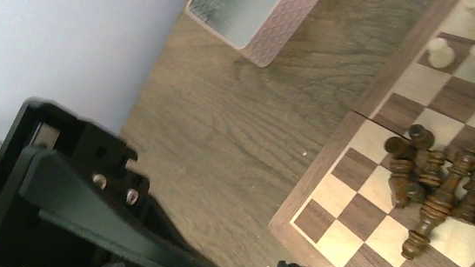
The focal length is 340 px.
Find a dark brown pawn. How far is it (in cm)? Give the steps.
Location: (431, 177)
Edge pixels: (428, 185), (442, 151)
Size in pixels = √((442 - 428)² + (185 - 151)²) = 37 px
Real size ≈ 2.8 cm
Depth = focal length × real size / size in pixels = 340 × 2.8 / 37 = 25.7 cm
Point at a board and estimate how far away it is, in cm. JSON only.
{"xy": [344, 216], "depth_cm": 29.8}
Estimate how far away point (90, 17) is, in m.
0.611
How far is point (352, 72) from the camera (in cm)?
35.4
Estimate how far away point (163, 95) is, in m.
0.594
